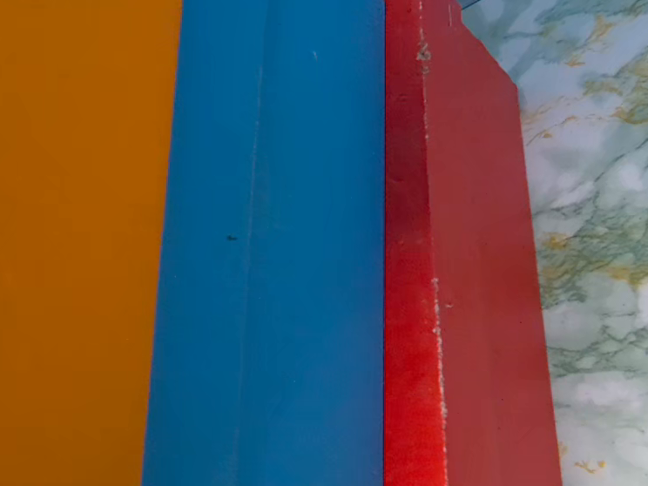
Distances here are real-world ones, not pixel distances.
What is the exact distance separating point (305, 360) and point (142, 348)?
73mm

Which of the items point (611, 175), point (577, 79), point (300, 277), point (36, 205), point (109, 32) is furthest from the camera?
point (577, 79)

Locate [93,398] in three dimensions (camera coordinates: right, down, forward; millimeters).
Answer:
(-48, 30, 118)

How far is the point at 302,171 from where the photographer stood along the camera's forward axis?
0.675 feet

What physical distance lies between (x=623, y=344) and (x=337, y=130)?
17.1 cm

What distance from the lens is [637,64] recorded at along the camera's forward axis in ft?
1.040

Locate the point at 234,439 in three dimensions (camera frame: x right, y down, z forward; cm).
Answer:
(-2.4, 5.0, 15.7)

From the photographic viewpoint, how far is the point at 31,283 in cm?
11.3

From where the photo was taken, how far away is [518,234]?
0.304 metres

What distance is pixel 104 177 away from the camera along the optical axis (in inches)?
5.09

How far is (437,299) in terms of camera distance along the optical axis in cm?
22.1

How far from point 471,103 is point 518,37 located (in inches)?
4.19

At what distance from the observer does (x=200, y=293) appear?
6.16 inches

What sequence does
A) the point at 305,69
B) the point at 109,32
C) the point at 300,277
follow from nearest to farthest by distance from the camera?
the point at 109,32 < the point at 300,277 < the point at 305,69

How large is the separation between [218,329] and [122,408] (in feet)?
0.134

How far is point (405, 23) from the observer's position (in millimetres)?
264

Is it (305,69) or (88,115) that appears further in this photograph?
(305,69)

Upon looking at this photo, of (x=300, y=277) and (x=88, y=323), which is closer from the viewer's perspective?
(x=88, y=323)

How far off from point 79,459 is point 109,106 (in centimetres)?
7.3

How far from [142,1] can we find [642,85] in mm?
267

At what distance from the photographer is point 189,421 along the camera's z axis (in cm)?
14.6

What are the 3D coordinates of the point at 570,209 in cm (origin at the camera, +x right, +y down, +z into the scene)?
(13.0, -1.6, 31.7)

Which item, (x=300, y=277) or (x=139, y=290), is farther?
(x=300, y=277)
